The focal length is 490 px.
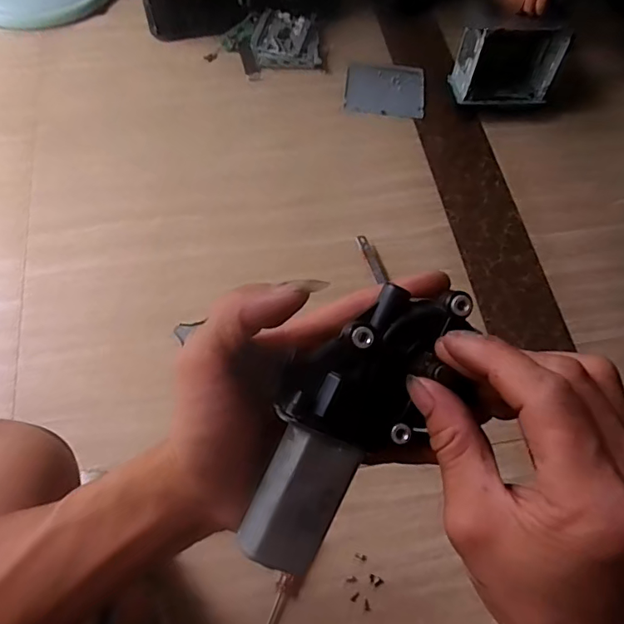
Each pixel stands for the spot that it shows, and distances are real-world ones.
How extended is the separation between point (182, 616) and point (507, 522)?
608 mm

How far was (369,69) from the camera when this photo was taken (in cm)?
115.2

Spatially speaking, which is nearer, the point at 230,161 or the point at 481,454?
the point at 481,454

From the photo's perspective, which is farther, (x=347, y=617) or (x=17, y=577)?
(x=347, y=617)

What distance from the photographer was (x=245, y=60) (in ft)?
3.69

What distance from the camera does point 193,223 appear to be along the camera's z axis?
3.179 ft

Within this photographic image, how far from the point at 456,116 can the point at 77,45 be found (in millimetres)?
934

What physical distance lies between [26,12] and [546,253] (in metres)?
1.39

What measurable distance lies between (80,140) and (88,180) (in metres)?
0.12

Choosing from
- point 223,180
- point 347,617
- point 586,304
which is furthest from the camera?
point 223,180

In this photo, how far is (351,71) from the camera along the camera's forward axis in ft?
3.77

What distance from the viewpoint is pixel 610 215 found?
3.168ft

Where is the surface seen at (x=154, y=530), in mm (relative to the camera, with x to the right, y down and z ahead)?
(-76, 105, 234)

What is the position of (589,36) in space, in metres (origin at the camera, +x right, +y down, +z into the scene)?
(0.674, -0.670, 1.185)

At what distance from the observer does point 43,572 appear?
0.22 meters

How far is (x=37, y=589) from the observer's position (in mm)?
220

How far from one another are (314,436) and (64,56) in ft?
4.35

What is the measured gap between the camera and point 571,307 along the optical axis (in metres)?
0.91

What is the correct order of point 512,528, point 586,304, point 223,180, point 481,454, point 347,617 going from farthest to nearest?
point 223,180, point 586,304, point 347,617, point 481,454, point 512,528

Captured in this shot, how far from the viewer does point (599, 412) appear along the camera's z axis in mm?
181

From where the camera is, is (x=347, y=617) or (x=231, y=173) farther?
(x=231, y=173)

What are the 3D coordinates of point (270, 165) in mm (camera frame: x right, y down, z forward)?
(-89, -318, 1058)

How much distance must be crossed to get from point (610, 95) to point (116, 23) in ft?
3.92
